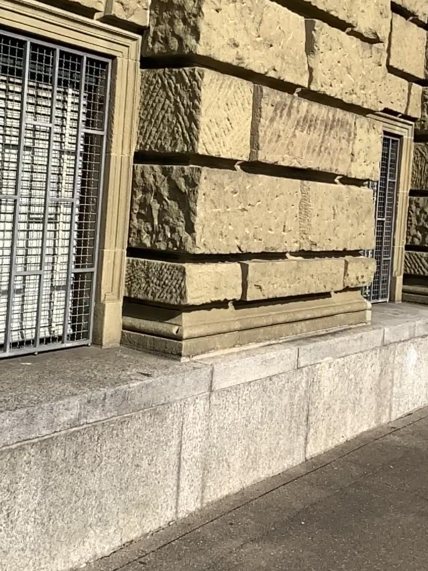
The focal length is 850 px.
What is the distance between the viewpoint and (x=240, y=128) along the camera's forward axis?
4.63m

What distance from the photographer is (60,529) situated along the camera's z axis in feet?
11.7

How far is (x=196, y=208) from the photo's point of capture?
176 inches

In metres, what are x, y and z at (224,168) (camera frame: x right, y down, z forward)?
(0.06, -0.63, 4.59)

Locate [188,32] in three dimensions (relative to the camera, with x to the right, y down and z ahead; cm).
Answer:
(-14, -134, 443)

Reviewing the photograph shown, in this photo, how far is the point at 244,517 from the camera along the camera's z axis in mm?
4319

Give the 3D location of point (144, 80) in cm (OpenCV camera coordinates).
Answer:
(-36, -107, 437)

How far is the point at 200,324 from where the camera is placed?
460 cm

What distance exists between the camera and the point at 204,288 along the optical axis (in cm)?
458

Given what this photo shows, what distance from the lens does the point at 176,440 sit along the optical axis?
13.9ft

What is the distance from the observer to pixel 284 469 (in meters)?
5.01

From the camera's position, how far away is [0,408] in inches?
128
